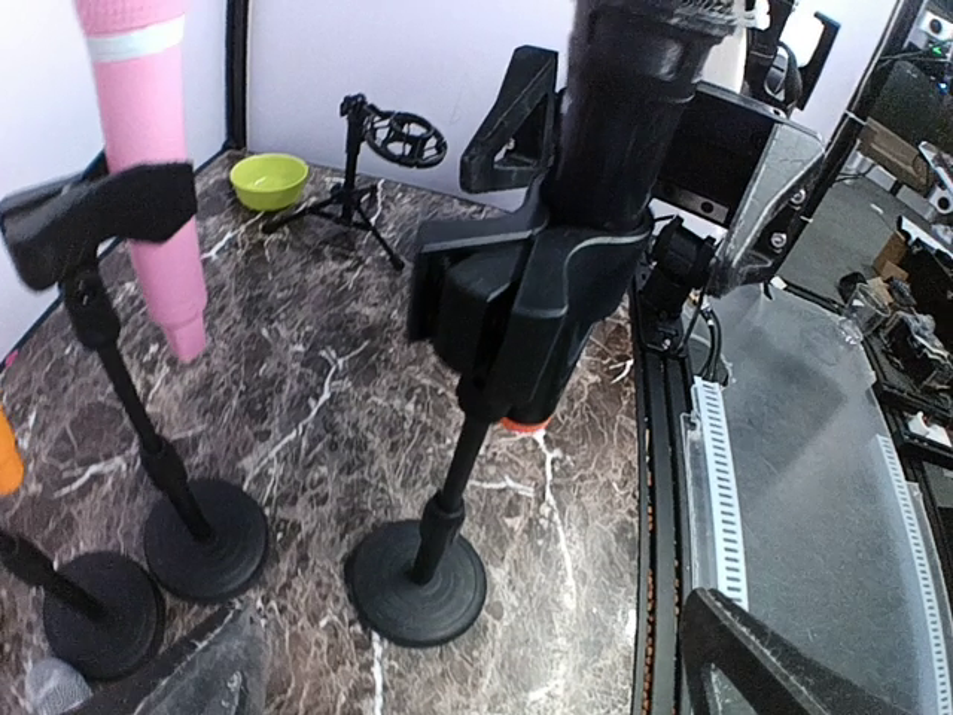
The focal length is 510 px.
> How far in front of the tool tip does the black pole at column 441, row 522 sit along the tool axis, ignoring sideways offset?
Approx. 6.2 in
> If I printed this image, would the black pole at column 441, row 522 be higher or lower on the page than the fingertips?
Higher
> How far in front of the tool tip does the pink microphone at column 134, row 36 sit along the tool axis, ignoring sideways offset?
Approx. 3.3 in
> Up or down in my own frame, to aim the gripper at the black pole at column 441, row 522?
Down
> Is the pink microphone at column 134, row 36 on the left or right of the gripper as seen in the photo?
Left
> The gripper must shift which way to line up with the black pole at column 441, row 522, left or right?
Left
